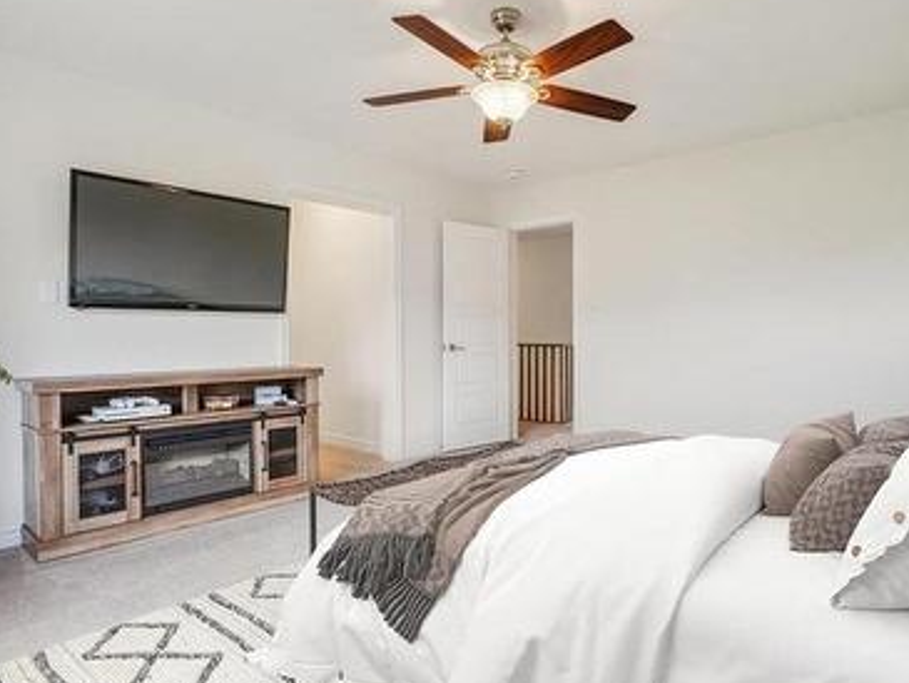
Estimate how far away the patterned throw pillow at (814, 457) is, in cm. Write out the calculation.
Edges: (853, 413), (762, 511)
Real span ≈ 36.1 cm
Apparent span = sqrt((853 - 762)^2 + (511 - 413)^2) = 134 px
Focal length ≈ 590 px
Depth = focal length * real span / apparent span = 590 * 36.1 / 134 = 158.9 cm
